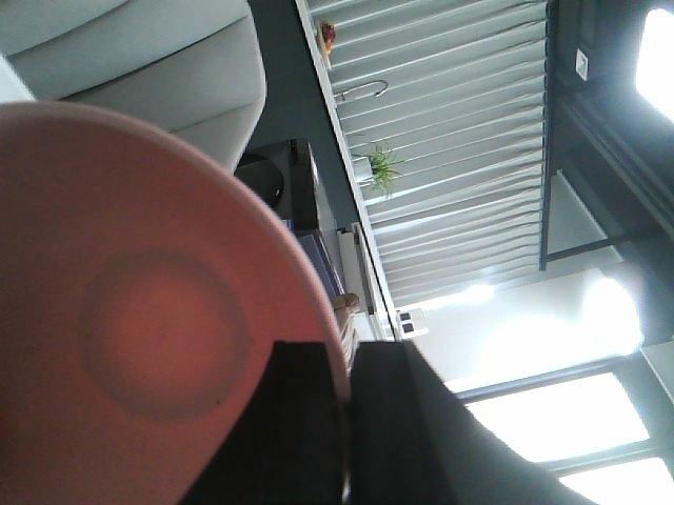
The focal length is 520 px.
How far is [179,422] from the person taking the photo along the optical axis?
0.17 meters

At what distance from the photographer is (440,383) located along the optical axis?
0.10 metres

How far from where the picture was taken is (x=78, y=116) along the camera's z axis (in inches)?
4.79

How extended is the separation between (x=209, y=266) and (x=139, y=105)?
3.140 feet

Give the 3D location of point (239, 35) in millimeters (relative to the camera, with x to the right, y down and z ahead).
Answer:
(-186, -405, 1029)

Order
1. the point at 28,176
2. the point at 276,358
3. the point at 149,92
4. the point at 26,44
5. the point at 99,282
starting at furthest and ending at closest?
the point at 149,92 > the point at 26,44 > the point at 99,282 > the point at 28,176 > the point at 276,358

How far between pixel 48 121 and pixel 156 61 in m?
0.97

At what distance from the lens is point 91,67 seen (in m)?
0.95

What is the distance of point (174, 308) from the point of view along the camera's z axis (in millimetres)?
170

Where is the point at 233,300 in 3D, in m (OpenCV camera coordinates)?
(-0.032, 0.019, 0.165)

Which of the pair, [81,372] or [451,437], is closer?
[451,437]

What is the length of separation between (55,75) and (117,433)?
0.93 m

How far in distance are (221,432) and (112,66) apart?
3.150 ft

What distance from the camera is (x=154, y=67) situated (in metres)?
1.00

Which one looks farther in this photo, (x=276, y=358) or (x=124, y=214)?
(x=124, y=214)

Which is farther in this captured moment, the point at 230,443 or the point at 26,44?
the point at 26,44

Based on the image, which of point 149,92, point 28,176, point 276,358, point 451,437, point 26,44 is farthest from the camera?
point 149,92

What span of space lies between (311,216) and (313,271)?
1789 millimetres

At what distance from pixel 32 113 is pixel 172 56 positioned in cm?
97.2

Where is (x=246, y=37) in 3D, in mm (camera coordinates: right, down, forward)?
(-174, -406, 1041)

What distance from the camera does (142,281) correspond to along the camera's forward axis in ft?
0.55

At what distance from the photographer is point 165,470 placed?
16.7 centimetres

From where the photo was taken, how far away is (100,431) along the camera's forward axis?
17.1 centimetres
